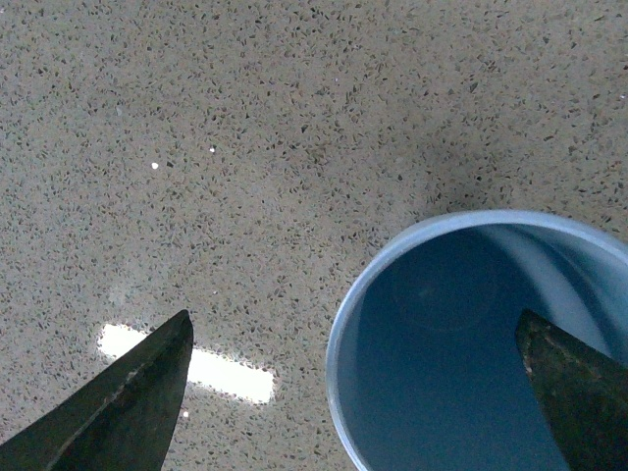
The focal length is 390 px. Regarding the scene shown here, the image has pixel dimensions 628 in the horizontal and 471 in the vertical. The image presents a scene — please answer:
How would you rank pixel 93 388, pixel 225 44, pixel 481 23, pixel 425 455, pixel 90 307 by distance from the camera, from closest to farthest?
pixel 93 388 → pixel 425 455 → pixel 481 23 → pixel 225 44 → pixel 90 307

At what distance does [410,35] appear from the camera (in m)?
0.183

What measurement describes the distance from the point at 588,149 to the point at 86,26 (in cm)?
26.1

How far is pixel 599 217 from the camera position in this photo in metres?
0.175

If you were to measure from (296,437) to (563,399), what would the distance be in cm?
15.9

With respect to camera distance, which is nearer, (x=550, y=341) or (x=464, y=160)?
(x=550, y=341)

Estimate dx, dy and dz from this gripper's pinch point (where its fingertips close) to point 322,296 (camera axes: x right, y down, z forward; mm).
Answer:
(-4, 7, 98)

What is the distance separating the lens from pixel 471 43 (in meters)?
0.179

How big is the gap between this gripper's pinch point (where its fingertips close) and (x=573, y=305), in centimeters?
7.6

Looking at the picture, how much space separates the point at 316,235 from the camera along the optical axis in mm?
198

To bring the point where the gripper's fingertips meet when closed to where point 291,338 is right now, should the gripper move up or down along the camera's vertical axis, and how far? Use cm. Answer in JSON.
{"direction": "down", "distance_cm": 2.9}

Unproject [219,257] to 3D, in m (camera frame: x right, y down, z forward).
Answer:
(-0.050, 0.009, 0.208)

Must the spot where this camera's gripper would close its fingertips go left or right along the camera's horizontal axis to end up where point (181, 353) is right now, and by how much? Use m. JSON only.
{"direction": "left", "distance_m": 0.040}

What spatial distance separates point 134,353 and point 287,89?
15.3 cm

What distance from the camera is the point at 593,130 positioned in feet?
0.569

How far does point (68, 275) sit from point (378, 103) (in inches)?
7.79

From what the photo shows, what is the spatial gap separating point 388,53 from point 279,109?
5.9cm

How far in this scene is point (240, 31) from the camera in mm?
196

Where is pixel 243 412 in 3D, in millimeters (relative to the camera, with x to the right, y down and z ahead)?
(-38, 94, 214)

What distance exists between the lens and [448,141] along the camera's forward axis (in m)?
0.184

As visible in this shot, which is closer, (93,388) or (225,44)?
(93,388)

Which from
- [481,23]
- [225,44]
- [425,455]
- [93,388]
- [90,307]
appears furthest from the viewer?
[90,307]

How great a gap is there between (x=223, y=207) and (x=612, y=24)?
19.7 centimetres

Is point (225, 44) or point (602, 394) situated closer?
point (602, 394)

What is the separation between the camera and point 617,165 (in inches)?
6.79

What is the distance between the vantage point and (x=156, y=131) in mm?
208

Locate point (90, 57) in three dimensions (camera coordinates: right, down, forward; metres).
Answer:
(-0.122, -0.101, 0.213)
